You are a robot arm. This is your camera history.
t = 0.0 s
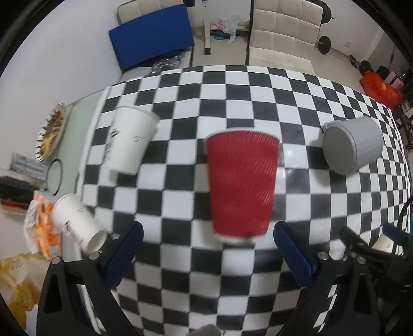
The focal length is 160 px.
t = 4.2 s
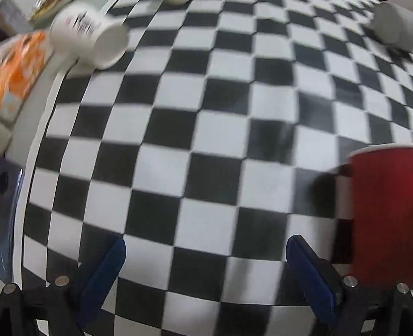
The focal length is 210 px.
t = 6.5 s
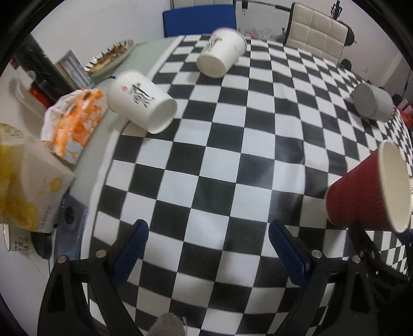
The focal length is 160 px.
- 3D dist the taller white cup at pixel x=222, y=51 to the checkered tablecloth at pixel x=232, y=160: 18.3 cm
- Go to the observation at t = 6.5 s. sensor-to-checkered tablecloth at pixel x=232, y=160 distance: 19.8 cm
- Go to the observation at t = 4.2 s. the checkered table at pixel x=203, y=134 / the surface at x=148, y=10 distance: 22.2 cm
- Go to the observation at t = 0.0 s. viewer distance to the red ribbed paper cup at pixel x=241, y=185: 15.0 cm
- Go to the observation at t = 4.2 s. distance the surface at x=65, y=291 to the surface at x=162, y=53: 23.1 cm
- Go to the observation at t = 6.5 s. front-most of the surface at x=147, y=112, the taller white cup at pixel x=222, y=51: the surface at x=147, y=112
